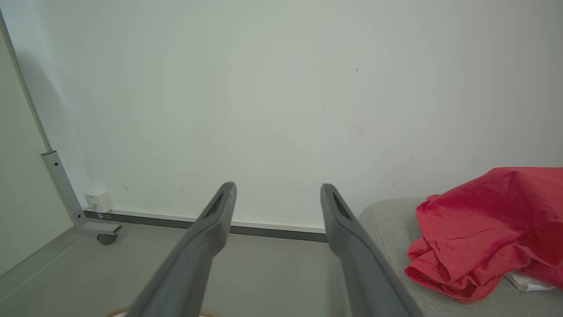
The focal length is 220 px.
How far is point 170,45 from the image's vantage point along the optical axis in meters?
0.623

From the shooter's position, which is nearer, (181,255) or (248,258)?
(181,255)

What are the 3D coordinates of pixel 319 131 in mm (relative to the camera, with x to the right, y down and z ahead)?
(120, -135, 649)

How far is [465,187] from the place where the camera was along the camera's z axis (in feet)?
0.985

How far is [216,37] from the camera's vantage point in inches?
23.28

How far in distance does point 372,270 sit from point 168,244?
0.935 m

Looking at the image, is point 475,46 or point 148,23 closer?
point 475,46

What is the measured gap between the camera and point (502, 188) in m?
0.255

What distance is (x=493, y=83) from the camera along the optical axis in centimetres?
50.9

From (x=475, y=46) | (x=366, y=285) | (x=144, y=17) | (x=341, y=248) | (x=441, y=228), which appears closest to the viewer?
(x=366, y=285)

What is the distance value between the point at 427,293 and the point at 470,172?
1.804ft

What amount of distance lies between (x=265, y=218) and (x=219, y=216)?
75.3 cm

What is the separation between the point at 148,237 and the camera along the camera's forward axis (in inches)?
34.66

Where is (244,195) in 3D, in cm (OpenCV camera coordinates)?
(-13.1, 7.2, 79.6)

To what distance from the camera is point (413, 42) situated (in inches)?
20.14

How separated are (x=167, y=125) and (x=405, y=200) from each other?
2.445 ft

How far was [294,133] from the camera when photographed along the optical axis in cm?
66.6

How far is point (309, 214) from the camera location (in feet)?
2.558

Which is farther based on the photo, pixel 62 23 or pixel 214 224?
pixel 62 23

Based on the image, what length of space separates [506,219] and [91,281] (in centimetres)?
104.6

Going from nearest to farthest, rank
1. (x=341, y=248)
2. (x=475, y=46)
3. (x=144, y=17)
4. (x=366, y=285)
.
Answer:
(x=366, y=285)
(x=341, y=248)
(x=475, y=46)
(x=144, y=17)

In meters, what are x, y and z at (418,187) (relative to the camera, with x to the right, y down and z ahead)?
(0.439, 0.037, 0.665)

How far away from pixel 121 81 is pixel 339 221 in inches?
34.97
